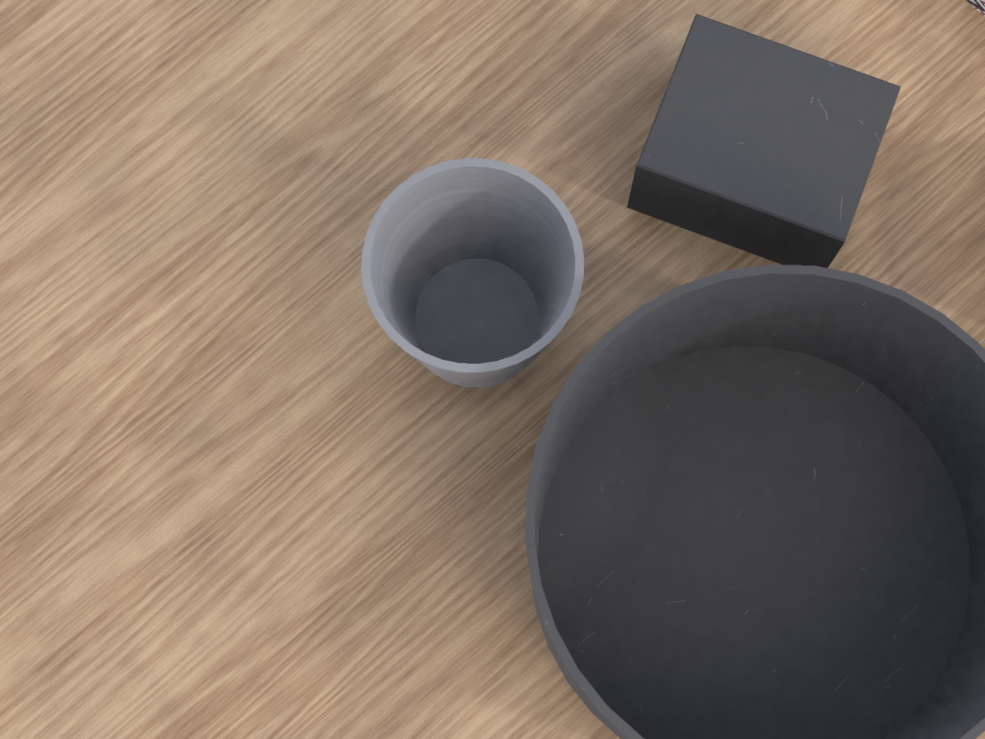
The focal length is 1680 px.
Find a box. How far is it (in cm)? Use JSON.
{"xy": [761, 145], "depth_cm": 60.5}
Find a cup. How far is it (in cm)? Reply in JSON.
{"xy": [472, 268], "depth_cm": 64.3}
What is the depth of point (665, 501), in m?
0.623
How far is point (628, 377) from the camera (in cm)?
62.5
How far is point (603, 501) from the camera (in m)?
0.623
